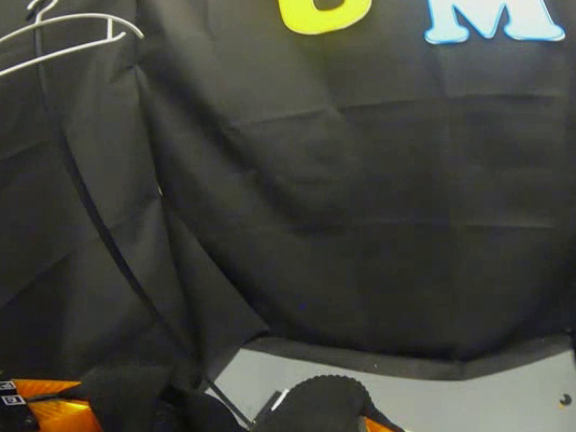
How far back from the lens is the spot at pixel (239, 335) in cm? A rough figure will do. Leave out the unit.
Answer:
117
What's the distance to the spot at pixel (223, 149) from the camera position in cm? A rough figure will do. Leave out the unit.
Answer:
96
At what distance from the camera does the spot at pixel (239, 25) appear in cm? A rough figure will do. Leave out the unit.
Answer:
83
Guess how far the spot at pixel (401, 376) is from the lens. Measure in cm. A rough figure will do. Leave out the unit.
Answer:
92
